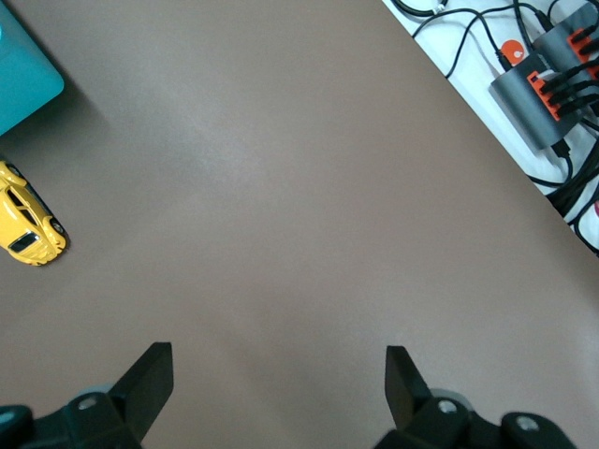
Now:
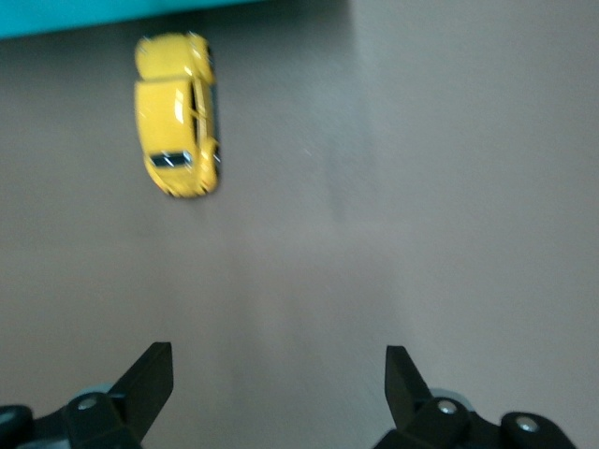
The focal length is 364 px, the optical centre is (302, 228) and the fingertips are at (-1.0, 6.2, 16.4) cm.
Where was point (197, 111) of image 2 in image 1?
[24, 205]
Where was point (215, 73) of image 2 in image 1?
[24, 177]
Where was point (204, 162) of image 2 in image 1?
[47, 232]
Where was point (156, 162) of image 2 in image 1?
[16, 249]
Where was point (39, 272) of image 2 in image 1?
out of view
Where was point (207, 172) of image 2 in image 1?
[54, 237]
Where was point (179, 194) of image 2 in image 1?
[45, 260]
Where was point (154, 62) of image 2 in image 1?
out of view
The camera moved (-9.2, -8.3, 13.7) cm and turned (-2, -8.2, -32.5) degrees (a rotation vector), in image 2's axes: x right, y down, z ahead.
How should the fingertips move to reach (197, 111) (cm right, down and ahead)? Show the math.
Match in image 1: (24, 205)
Lens distortion: too large to triangulate
Depth ≈ 23.3 cm
Right of the camera = (x - centre x) * depth / focal length = (197 - 302) * 23.3 / 364 = -6.7 cm
Down from the camera = (y - centre y) * depth / focal length = (111 - 228) * 23.3 / 364 = -7.5 cm
Offset = (right, down, depth) - fingertips = (-6.7, -7.5, 23.3) - (-1.0, 6.2, 16.4) = (-5.7, -13.7, 6.9) cm
Would the fingertips close on that exact spot? no
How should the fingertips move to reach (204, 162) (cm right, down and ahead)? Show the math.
Match in image 1: (47, 232)
Lens distortion: small
With the camera's turn undone = (47, 232) rotated by (2, 8.2, 32.5) degrees = (152, 106)
Disparity in y = 106 - 162 = -56 px
Pixels from centre = 106 - 228 = -122 px
Depth = (focal length * move down - pixels from centre * move ahead) / disparity = (364 * (-8.3) - (-122) * 13.7) / (-56) = (-3021.2 - (-1671.4)) / (-56) = -1349.8 / (-56) = 24.1 cm
Right of the camera = (x - centre x) * depth / focal length = (204 - 302) * 24.1 / 364 = -6.5 cm
Down from the camera = (y - centre y) * depth / focal length = (162 - 228) * 24.1 / 364 = -4.4 cm
Offset = (right, down, depth) - fingertips = (-6.5, -4.4, 24.1) - (-1.0, 6.2, 16.4) = (-5.5, -10.6, 7.7) cm
Would the fingertips close on that exact spot? no
